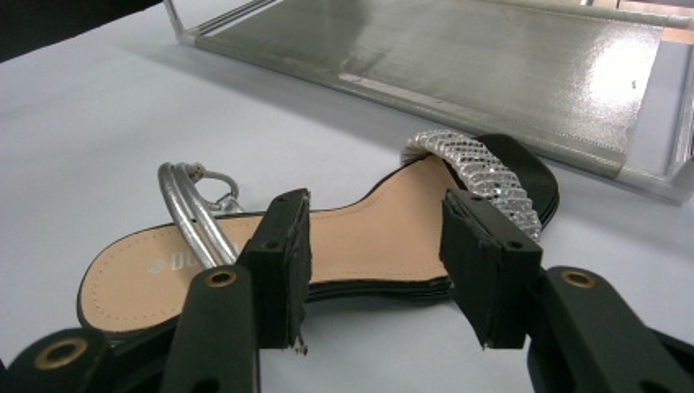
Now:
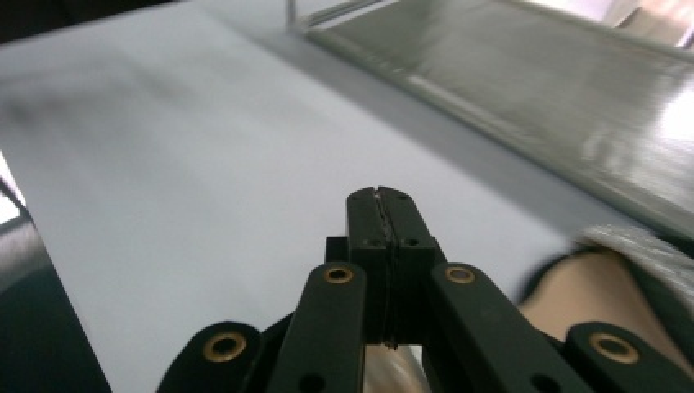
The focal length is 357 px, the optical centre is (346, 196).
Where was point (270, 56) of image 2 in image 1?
[161, 66]
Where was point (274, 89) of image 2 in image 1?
[162, 92]
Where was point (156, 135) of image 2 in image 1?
[49, 148]
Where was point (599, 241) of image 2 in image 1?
[416, 148]
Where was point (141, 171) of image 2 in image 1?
[33, 180]
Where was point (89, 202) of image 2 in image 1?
out of view
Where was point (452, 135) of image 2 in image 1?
[321, 99]
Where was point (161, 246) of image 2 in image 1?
[49, 235]
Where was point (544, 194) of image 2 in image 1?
[396, 130]
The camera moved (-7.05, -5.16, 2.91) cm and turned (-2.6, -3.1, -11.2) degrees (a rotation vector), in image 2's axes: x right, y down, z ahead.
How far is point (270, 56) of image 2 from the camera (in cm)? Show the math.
In image 1: (161, 66)
Lens distortion: small
Corrected for the turn = (161, 66) rotated by (2.6, 3.1, 11.2) degrees = (211, 19)
Disparity in x = 211 - 270 = -59 px
Pixels from centre = 211 - 346 = -135 px
Depth = (focal length * move right - pixels from centre * move ahead) / disparity = (357 * (-7.05) - (-135) * 2.91) / (-59) = (-2516.85 - (-392.85)) / (-59) = -2124 / (-59) = 36.0 cm
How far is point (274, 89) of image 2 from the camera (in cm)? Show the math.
In image 1: (162, 92)
Lens distortion: small
Corrected for the turn = (162, 92) rotated by (2.6, 3.1, 11.2) degrees = (208, 45)
Disparity in x = 208 - 274 = -66 px
Pixels from centre = 208 - 346 = -138 px
Depth = (focal length * move right - pixels from centre * move ahead) / disparity = (357 * (-7.05) - (-138) * 2.91) / (-66) = (-2516.85 - (-401.58)) / (-66) = -2115.27 / (-66) = 32.0 cm
